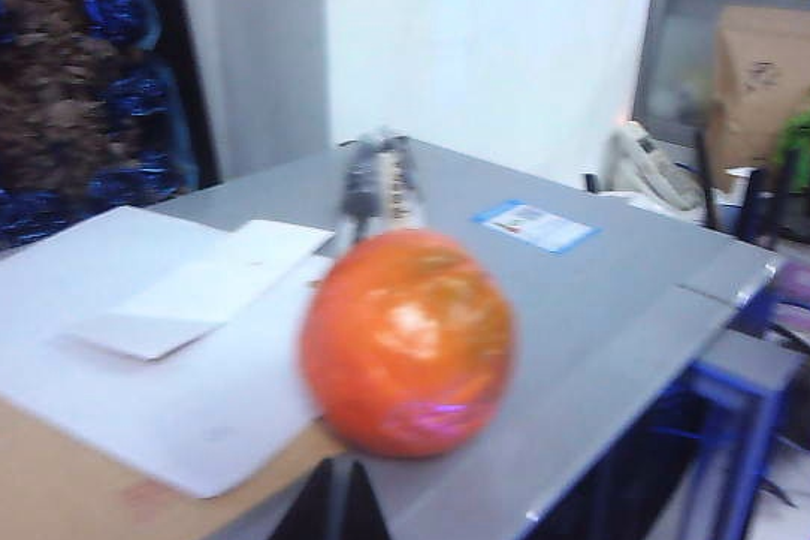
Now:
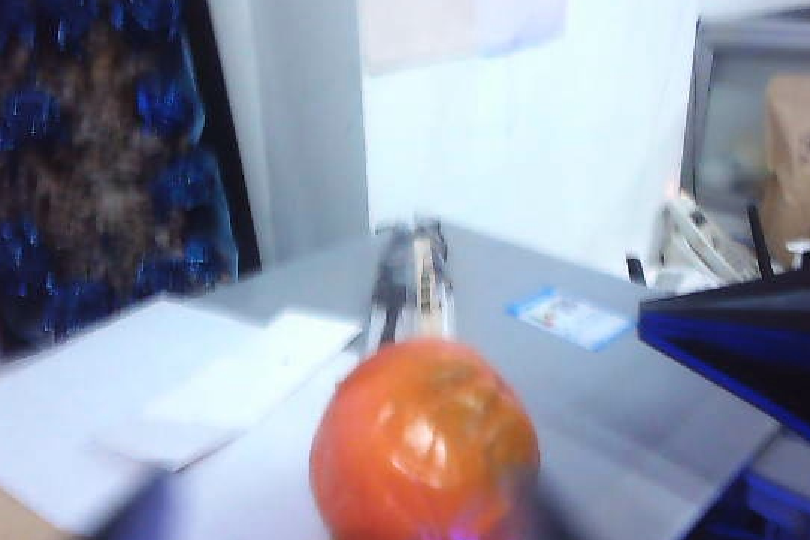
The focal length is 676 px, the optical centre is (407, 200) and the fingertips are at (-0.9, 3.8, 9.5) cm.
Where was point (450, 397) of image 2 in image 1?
[438, 279]
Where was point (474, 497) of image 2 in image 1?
[460, 367]
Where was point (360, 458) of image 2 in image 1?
[349, 336]
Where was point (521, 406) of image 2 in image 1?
[504, 290]
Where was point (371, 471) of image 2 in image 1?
[361, 347]
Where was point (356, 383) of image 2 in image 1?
[341, 272]
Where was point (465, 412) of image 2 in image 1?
[452, 292]
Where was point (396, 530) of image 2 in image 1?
[385, 399]
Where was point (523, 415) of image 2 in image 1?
[506, 296]
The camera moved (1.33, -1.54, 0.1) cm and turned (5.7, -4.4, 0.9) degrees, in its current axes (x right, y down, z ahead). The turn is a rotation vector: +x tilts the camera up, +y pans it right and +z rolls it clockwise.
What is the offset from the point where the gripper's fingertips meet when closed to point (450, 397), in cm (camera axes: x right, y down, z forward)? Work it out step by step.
In image 1: (438, 279)
Lens distortion: small
Corrected for the turn = (438, 279) rotated by (-5.7, 4.4, -0.9) degrees = (493, 348)
Disparity in y = 348 − 397 = -49 px
Pixels from centre = 348 − 200 = 148 px
Depth = (focal length × move down − pixels from centre × move ahead) ÷ disparity = (676 × (-1.54) − 148 × 0.1) ÷ (-49) = (-1041.04 − 14.8) ÷ (-49) = -1055.84 ÷ (-49) = 21.5 cm
Right of the camera = (x − centre x) × depth ÷ focal length = (450 − 407) × 21.5 ÷ 676 = 1.4 cm
Down from the camera = (y − centre y) × depth ÷ focal length = (397 − 200) × 21.5 ÷ 676 = 6.3 cm
From the fingertips = (right, down, depth) − fingertips = (1.4, 6.3, 21.5) − (-0.9, 3.8, 9.5) = (2.3, 2.5, 12.0) cm
Between the fingers? no
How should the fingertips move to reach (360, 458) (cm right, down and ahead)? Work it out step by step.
In image 1: (349, 336)
Lens distortion: small
Corrected for the turn = (349, 336) rotated by (-5.7, 4.4, -0.9) degrees = (403, 408)
Disparity in y = 408 − 458 = -50 px
Pixels from centre = 408 − 200 = 208 px
Depth = (focal length × move down − pixels from centre × move ahead) ÷ disparity = (676 × (-1.54) − 208 × 0.1) ÷ (-50) = (-1041.04 − 20.8) ÷ (-50) = -1061.84 ÷ (-50) = 21.2 cm
Right of the camera = (x − centre x) × depth ÷ focal length = (360 − 407) × 21.2 ÷ 676 = -1.5 cm
Down from the camera = (y − centre y) × depth ÷ focal length = (458 − 200) × 21.2 ÷ 676 = 8.1 cm
From the fingertips = (right, down, depth) − fingertips = (-1.5, 8.1, 21.2) − (-0.9, 3.8, 9.5) = (-0.6, 4.3, 11.7) cm
Between the fingers? no
